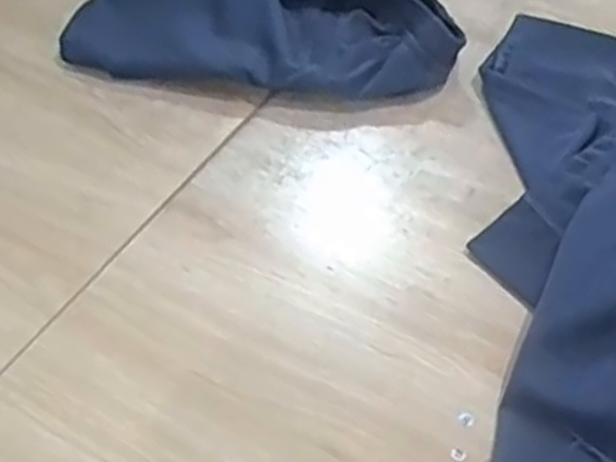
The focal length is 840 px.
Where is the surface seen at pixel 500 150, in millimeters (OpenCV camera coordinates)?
(165, -68, 711)

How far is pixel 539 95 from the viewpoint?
732 mm

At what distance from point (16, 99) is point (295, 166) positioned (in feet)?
0.901

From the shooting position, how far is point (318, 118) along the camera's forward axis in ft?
2.503

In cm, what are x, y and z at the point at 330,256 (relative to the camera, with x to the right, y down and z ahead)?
(1.8, 2.1, 66.1)

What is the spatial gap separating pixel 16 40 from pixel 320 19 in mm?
298

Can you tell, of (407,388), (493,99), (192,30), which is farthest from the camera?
(192,30)

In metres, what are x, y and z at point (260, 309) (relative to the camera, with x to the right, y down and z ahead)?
(-0.035, 0.059, 0.631)

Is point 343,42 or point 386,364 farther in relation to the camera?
point 343,42

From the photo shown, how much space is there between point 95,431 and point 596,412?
34.0 cm

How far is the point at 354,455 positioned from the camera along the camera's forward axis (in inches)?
21.72

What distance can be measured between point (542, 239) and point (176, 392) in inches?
11.51

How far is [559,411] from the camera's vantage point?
535mm

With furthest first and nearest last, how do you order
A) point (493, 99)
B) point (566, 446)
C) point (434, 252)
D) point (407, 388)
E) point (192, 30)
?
point (192, 30)
point (493, 99)
point (434, 252)
point (407, 388)
point (566, 446)

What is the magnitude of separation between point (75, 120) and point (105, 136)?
35 mm

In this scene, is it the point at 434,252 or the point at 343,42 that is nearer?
the point at 434,252

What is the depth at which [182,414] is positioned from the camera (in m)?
0.583

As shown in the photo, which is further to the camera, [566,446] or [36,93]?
[36,93]

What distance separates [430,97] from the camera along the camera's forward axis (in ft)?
2.497

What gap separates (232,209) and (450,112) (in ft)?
0.698

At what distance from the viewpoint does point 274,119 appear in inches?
30.12

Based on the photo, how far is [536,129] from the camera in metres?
0.707

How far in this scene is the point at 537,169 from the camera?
669mm
